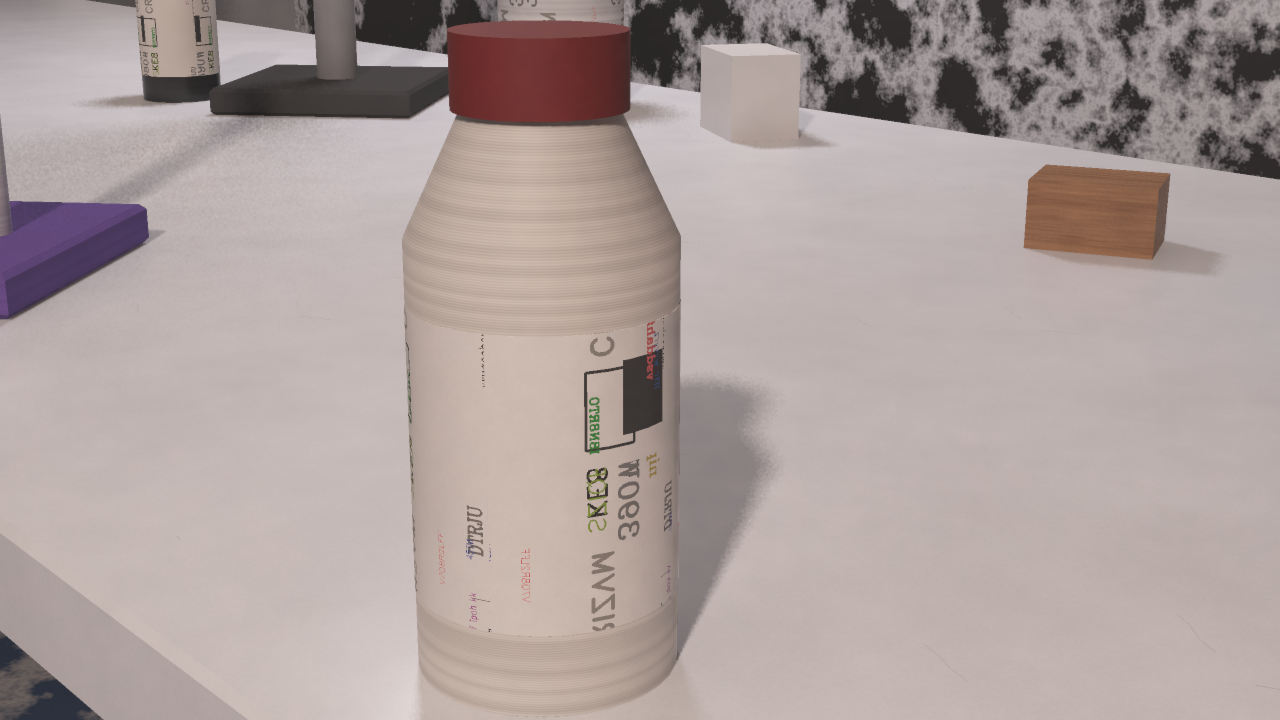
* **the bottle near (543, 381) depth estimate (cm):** 26.7
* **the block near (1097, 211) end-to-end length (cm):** 4.9
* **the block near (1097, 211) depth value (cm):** 61.1
